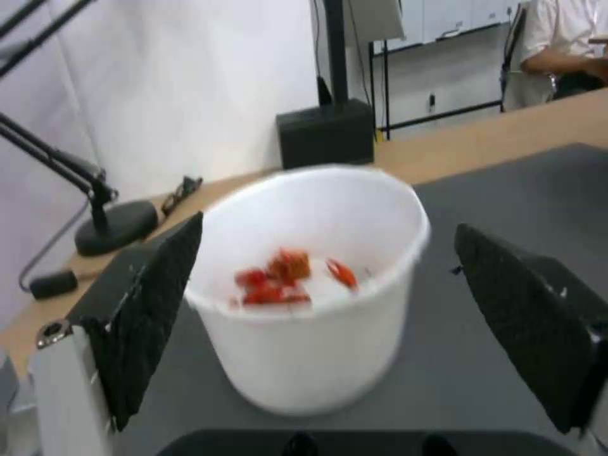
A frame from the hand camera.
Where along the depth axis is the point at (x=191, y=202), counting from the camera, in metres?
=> 0.700 metres from the camera.
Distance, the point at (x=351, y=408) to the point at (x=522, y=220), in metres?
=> ~0.337 metres
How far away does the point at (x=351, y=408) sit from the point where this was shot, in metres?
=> I'd say 0.268 metres.
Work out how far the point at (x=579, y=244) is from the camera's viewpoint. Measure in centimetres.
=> Somewhere near 37.2 centimetres.
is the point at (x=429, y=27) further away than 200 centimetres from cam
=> Yep.
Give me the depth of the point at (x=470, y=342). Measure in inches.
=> Close to 11.7 inches.
